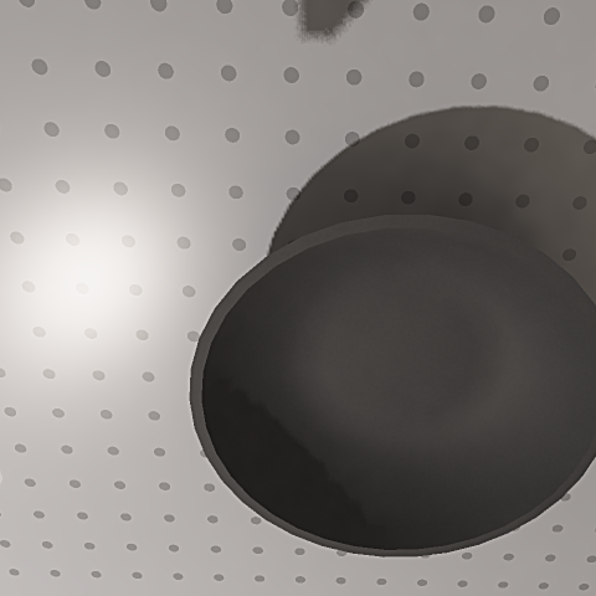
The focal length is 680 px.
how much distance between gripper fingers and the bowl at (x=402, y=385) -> about 9.3 centimeters
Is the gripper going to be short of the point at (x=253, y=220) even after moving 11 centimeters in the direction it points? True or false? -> false
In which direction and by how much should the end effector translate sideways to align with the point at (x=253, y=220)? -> left 2.6 centimeters
